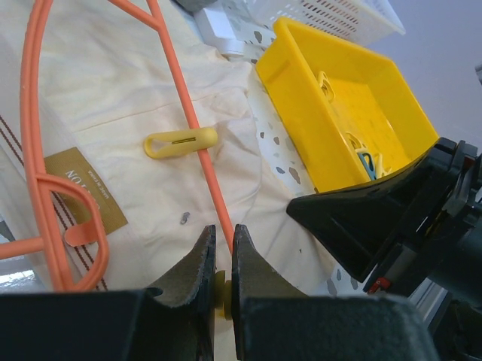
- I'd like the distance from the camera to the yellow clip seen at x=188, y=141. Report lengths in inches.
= 7.6
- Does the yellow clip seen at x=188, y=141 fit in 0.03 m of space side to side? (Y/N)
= Y
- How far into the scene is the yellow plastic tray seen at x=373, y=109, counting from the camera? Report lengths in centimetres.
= 55.1
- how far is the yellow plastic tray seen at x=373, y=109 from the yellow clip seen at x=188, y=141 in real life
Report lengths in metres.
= 0.468
